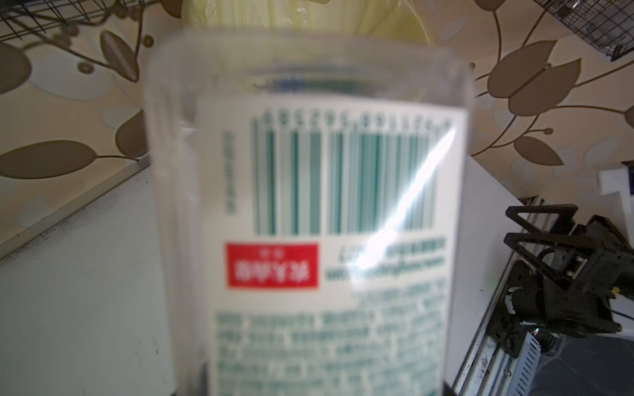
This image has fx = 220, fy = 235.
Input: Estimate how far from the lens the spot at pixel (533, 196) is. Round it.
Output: The camera is 63 centimeters from the spot at pixel (533, 196).
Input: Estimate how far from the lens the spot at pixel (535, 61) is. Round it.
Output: The camera is 47 centimeters from the spot at pixel (535, 61).
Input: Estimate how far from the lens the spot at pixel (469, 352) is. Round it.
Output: The camera is 44 centimeters from the spot at pixel (469, 352).
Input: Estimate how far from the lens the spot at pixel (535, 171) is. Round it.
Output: The camera is 59 centimeters from the spot at pixel (535, 171).
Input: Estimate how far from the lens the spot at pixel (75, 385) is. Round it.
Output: The camera is 32 centimeters from the spot at pixel (75, 385).
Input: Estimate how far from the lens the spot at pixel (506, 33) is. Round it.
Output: The camera is 48 centimeters from the spot at pixel (506, 33).
